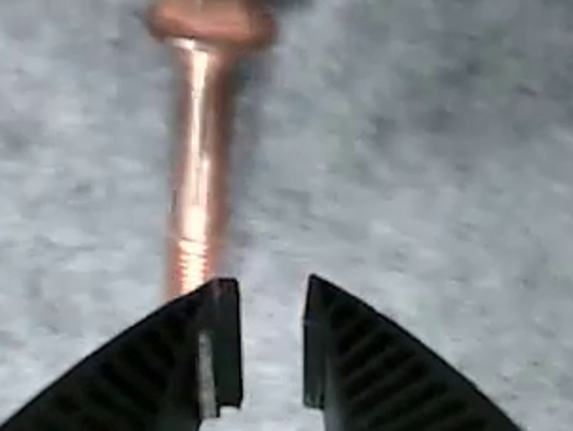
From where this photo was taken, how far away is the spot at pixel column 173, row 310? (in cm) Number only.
12.2
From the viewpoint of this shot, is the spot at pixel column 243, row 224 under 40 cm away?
yep
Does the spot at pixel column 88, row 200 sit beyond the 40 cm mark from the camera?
nope
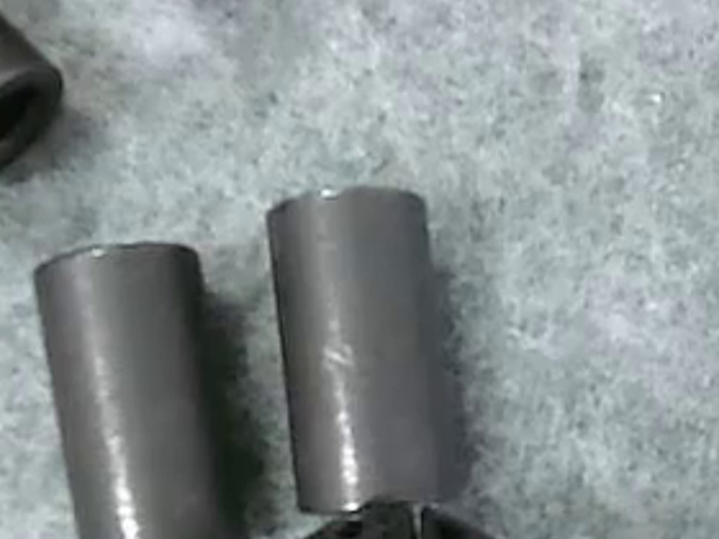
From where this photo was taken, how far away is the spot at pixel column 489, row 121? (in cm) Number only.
14.0
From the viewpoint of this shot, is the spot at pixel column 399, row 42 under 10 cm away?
nope
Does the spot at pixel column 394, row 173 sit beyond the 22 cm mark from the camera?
nope
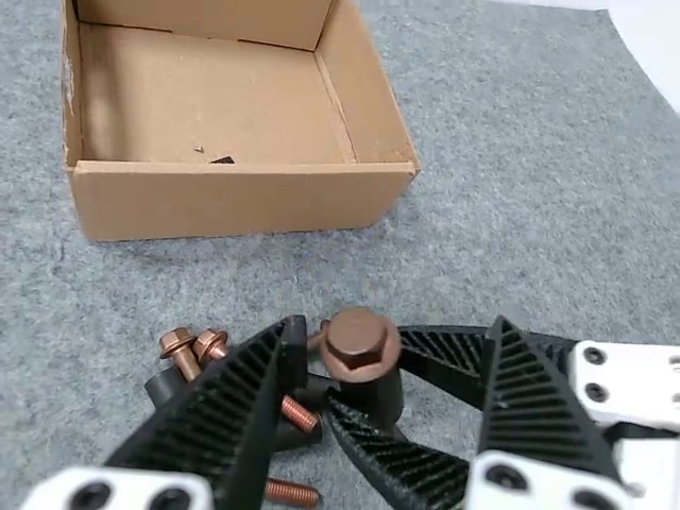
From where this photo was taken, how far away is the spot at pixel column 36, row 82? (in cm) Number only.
32.5
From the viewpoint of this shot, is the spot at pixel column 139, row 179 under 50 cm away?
yep
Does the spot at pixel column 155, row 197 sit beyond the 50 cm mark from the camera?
nope
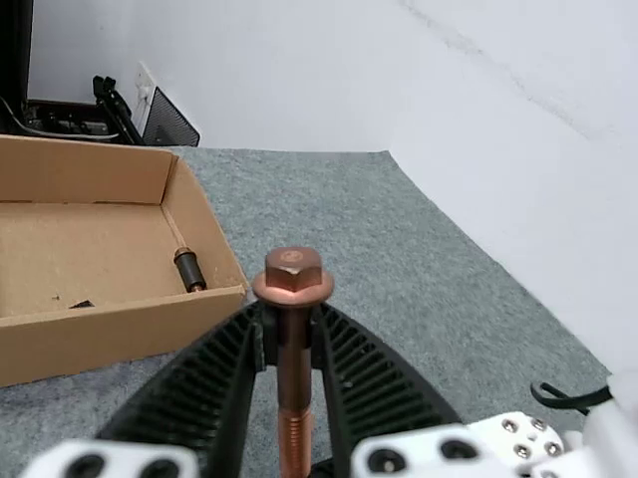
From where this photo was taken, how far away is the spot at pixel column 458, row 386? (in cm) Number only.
45.4
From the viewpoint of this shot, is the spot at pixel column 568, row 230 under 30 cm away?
nope
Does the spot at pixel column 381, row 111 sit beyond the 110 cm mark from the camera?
nope
